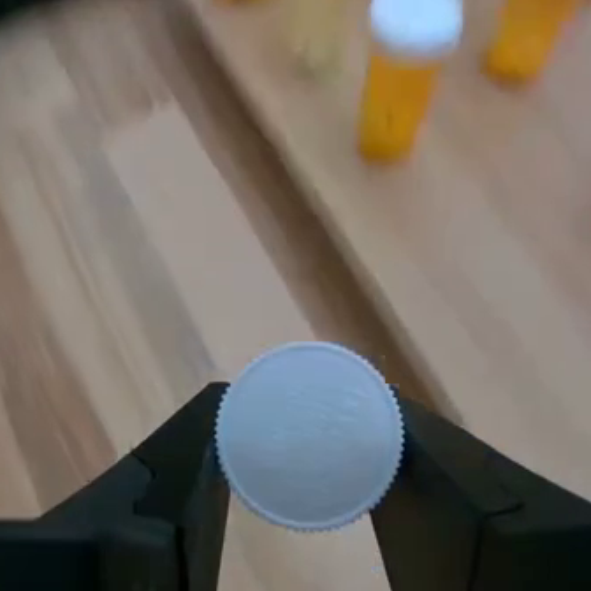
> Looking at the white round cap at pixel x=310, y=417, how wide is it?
About 2.5 centimetres across.
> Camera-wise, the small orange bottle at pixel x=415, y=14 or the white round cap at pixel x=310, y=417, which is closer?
the white round cap
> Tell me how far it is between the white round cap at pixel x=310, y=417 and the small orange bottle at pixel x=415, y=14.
Best guess: 13.4 centimetres.
